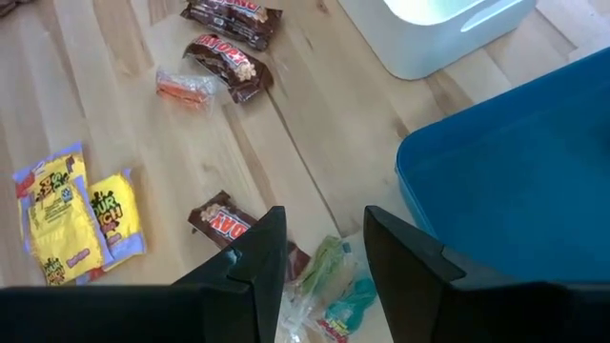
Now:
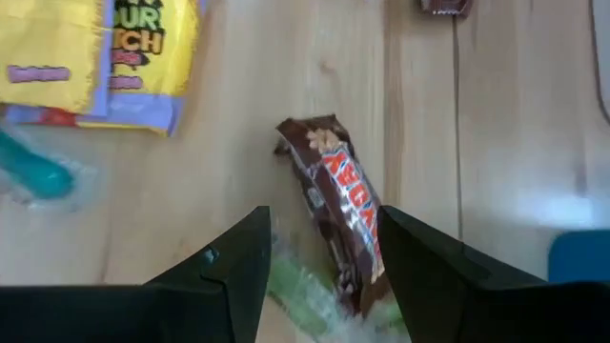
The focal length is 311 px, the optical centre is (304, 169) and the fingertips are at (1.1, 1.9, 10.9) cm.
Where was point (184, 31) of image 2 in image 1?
[128, 198]
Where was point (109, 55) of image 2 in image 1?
[101, 231]
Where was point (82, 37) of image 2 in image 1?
[86, 230]
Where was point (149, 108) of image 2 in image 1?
[129, 244]
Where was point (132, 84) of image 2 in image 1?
[117, 237]
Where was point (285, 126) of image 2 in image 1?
[191, 216]
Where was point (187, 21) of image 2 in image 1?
[127, 192]
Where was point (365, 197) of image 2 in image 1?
[242, 230]
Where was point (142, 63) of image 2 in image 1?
[116, 225]
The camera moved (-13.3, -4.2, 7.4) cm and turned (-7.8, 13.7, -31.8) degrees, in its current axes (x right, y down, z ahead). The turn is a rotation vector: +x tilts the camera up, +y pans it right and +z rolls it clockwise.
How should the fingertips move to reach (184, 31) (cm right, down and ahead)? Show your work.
In image 1: (128, 198)
Lens distortion: small
Corrected for the turn = (128, 198) rotated by (7.8, -13.7, 31.8) degrees = (38, 18)
Disparity in x = 38 − 184 = -146 px
Pixels from centre = 38 − 304 = -266 px
Depth = (focal length × move right − pixels from centre × move ahead) / disparity = (311 × (-13.3) − (-266) × 7.4) / (-146) = (-4136.3 − (-1968.4)) / (-146) = -2167.9 / (-146) = 14.8 cm
Right of the camera = (x − centre x) × depth / focal length = (184 − 304) × 14.8 / 311 = -5.7 cm
Down from the camera = (y − centre y) × depth / focal length = (31 − 169) × 14.8 / 311 = -6.6 cm
Offset = (right, down, depth) − fingertips = (-5.7, -6.6, 14.8) − (1.1, 1.9, 10.9) = (-6.8, -8.5, 3.9) cm
Between the fingers? no
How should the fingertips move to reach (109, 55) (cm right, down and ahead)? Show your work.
In image 1: (101, 231)
Lens distortion: small
Corrected for the turn = (101, 231) rotated by (7.8, -13.7, 31.8) degrees = (-17, 33)
Disparity in x = -17 − 109 = -126 px
Pixels from centre = -17 − 304 = -321 px
Depth = (focal length × move right − pixels from centre × move ahead) / disparity = (311 × (-13.3) − (-321) × 7.4) / (-126) = (-4136.3 − (-2375.4)) / (-126) = -1760.9 / (-126) = 14.0 cm
Right of the camera = (x − centre x) × depth / focal length = (109 − 304) × 14.0 / 311 = -8.8 cm
Down from the camera = (y − centre y) × depth / focal length = (55 − 169) × 14.0 / 311 = -5.1 cm
Offset = (right, down, depth) − fingertips = (-8.8, -5.1, 14.0) − (1.1, 1.9, 10.9) = (-9.9, -7.0, 3.1) cm
Between the fingers? no
